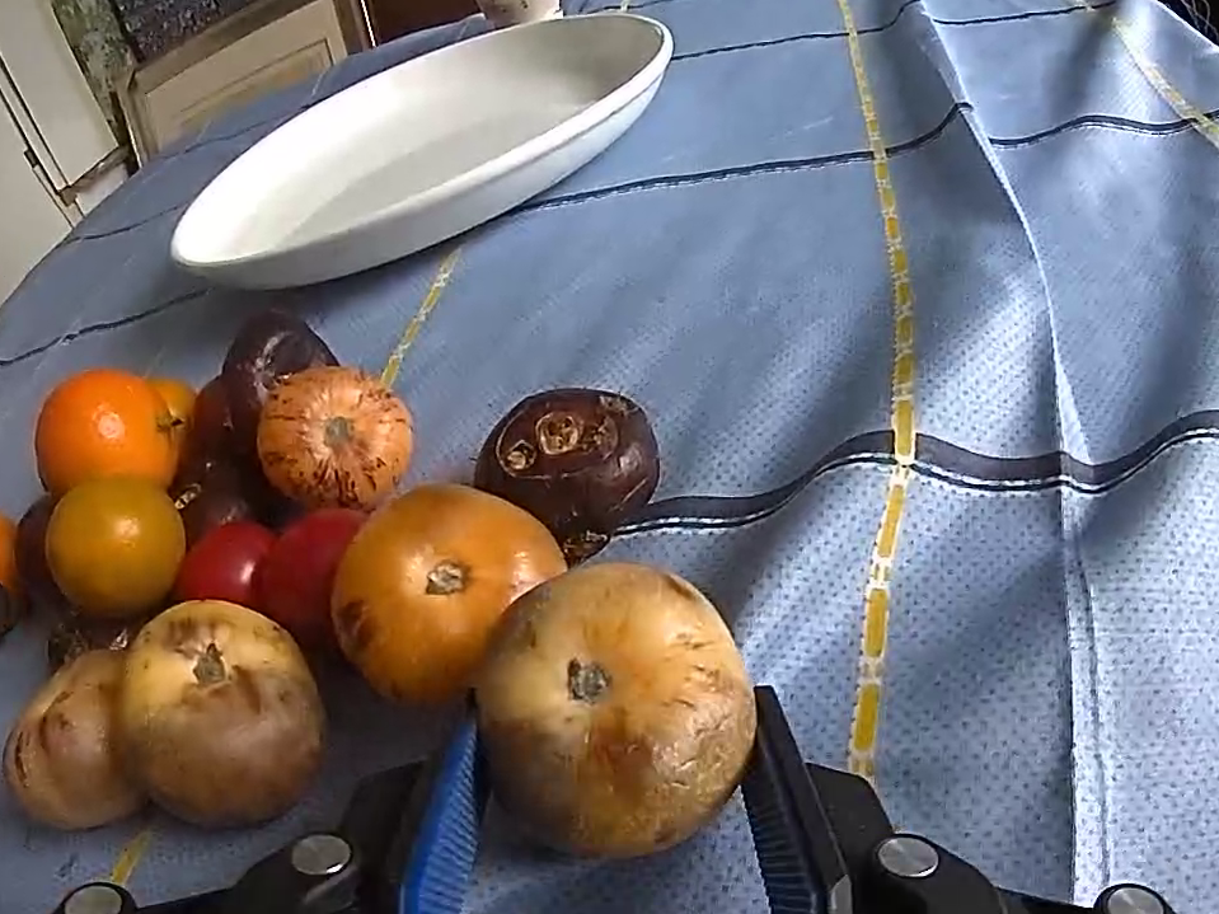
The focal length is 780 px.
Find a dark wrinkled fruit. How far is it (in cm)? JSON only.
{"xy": [573, 455], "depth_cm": 16.5}
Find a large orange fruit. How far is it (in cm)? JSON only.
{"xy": [107, 421], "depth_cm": 17.9}
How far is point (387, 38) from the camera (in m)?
1.240
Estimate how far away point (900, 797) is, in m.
0.115
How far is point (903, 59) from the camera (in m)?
0.304
